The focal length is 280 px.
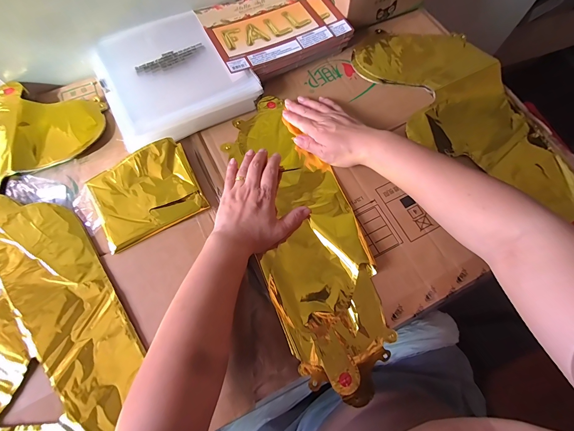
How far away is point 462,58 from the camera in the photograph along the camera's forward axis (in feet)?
1.70

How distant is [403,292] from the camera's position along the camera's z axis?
376 millimetres

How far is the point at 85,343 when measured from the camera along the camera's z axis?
1.137ft

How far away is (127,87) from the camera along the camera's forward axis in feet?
1.48

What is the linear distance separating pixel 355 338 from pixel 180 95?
442 millimetres

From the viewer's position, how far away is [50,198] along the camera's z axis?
1.347 ft

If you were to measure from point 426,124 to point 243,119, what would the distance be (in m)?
0.30

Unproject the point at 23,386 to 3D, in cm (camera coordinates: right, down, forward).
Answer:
(-31.0, 20.0, 33.2)

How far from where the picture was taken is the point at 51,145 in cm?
43.8

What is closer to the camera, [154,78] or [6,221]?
[6,221]

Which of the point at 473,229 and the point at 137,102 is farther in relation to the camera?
the point at 137,102

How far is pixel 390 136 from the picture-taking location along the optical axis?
378mm

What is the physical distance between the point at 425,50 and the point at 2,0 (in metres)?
0.67

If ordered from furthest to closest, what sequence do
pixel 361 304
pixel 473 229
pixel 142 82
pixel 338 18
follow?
1. pixel 338 18
2. pixel 142 82
3. pixel 361 304
4. pixel 473 229

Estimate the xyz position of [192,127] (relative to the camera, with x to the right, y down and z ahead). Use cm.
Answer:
(-14.7, -13.7, 43.9)

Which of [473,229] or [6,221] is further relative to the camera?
[6,221]

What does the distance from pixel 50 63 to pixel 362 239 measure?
0.59m

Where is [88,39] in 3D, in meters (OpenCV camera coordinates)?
(-0.352, -0.312, 0.501)

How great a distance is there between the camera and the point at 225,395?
1.087 feet

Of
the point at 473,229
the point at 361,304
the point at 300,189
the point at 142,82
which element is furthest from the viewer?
the point at 142,82

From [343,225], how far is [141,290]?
0.28 meters

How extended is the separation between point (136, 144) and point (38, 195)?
0.16 metres

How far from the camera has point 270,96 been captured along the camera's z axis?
18.94 inches
